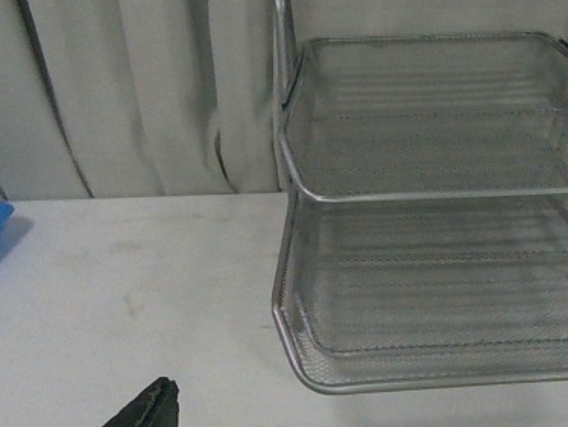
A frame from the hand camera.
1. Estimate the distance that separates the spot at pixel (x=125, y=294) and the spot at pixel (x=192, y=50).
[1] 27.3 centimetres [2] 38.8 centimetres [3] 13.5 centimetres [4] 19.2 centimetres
[1]
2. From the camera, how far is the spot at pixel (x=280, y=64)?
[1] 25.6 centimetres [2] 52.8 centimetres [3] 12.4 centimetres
[2]
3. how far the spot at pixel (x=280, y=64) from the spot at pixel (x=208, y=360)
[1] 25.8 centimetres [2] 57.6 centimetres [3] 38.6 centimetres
[1]
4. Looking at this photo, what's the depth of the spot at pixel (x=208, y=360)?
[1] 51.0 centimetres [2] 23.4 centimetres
[1]
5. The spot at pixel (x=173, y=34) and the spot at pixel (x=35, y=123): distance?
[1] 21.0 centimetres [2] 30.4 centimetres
[1]
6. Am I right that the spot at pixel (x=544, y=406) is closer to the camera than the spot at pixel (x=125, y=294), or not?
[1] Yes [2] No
[1]
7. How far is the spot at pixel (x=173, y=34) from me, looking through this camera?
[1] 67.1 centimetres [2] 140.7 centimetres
[1]
